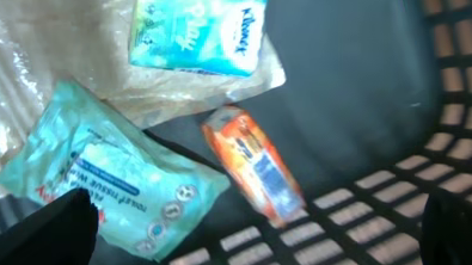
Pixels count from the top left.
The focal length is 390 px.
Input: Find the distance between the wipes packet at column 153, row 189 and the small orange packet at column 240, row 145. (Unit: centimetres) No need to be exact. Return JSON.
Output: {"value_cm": 6}
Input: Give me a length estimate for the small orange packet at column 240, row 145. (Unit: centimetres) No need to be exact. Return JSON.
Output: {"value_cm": 8}
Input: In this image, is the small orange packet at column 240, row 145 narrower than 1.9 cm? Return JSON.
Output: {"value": false}
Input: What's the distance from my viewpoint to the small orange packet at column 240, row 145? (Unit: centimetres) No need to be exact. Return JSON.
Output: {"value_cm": 24}
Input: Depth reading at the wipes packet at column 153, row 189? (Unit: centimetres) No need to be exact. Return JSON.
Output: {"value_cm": 24}
